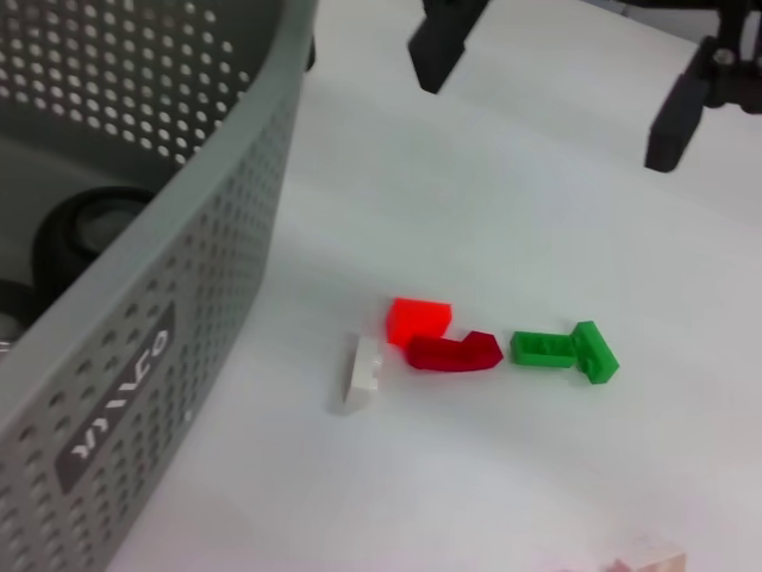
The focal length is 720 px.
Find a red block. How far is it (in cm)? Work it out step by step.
Position in the image: (411, 318)
Edge pixels: (386, 321), (446, 328)
Size in the image = √((446 − 386)² + (328 − 321)²) = 60 px
Real size ≈ 3.1 cm
Depth = focal length × real size / size in the image = 720 × 3.1 / 60 = 37.2 cm
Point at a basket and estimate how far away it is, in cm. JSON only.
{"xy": [170, 95], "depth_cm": 35.2}
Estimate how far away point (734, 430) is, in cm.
38.0
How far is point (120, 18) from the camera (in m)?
0.335
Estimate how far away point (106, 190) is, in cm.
32.4
